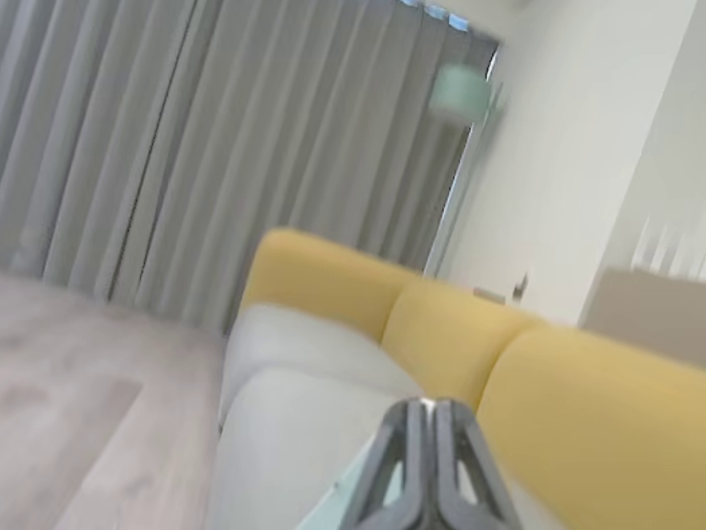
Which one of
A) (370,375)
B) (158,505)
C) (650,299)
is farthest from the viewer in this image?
(370,375)

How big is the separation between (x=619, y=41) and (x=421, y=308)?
1.183 meters

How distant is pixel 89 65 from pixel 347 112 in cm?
127.4

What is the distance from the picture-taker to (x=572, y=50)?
2774 mm

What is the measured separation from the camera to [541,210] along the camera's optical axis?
8.193 feet

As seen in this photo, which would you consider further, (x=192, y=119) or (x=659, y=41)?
(x=192, y=119)

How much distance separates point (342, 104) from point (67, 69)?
4.390 feet

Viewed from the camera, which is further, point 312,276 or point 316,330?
point 312,276

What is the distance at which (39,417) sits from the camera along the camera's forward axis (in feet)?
5.713

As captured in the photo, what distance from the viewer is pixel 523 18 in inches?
141.18

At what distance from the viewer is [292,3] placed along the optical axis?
364.1 cm

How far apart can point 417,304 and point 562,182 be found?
2.311 ft

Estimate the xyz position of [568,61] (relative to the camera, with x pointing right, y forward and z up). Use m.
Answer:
(0.886, 2.761, 0.833)

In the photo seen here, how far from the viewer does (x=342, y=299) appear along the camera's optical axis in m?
2.870

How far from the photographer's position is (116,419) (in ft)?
6.181

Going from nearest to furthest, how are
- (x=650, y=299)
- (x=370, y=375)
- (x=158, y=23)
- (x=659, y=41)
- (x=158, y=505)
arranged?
(x=158, y=505) → (x=650, y=299) → (x=370, y=375) → (x=659, y=41) → (x=158, y=23)

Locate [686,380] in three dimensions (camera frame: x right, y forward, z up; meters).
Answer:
(0.569, 1.052, -0.192)

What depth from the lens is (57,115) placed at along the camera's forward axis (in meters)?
3.484

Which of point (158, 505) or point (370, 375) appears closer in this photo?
point (158, 505)

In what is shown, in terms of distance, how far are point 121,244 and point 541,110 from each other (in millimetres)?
2170

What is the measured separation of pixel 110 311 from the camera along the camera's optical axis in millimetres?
3308

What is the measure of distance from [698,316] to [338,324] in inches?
61.11

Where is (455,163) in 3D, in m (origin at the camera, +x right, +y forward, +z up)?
(0.586, 3.814, 0.568)
